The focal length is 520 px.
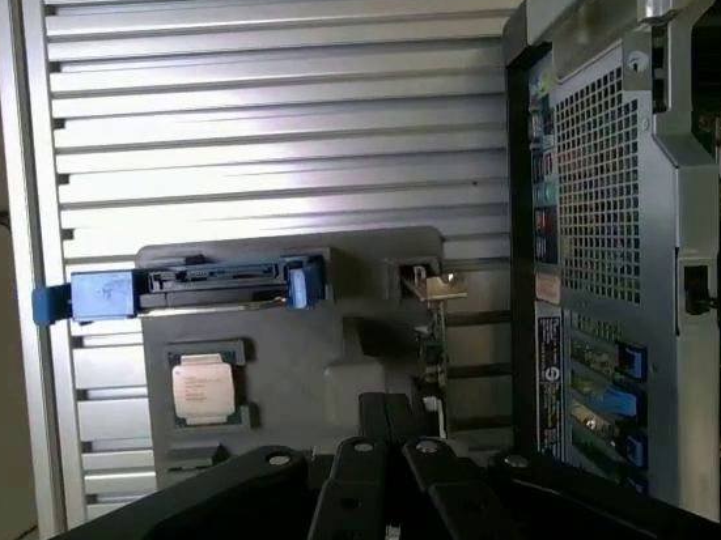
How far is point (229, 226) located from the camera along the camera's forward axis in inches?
14.26

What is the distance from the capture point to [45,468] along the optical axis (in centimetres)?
36.2

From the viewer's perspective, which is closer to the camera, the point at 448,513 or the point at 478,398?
the point at 448,513

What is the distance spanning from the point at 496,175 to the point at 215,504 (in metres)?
0.323

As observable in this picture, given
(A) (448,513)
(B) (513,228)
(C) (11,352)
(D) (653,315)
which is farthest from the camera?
(C) (11,352)

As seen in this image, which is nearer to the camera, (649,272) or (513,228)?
(649,272)

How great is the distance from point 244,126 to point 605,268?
247mm

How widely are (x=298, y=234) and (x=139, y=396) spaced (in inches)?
6.49

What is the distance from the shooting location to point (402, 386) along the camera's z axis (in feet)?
1.192

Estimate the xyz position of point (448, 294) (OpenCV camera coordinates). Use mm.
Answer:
(41, 12, 246)

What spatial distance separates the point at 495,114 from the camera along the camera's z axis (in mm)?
363

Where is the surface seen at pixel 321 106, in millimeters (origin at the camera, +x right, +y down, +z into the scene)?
(-28, -115, 358)

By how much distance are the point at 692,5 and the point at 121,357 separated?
384 millimetres

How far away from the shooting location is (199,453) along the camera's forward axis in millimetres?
349

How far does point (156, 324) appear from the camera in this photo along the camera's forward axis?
35.4cm

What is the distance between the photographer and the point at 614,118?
249 millimetres

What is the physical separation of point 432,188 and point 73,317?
245 millimetres

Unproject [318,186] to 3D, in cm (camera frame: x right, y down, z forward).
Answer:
(-3.0, -5.9, 36.3)

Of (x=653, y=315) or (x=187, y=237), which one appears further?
(x=187, y=237)

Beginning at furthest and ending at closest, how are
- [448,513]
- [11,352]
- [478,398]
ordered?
[11,352] → [478,398] → [448,513]

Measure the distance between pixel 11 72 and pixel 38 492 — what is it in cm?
30.0

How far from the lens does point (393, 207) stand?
0.366 m

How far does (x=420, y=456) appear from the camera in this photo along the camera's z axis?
107mm
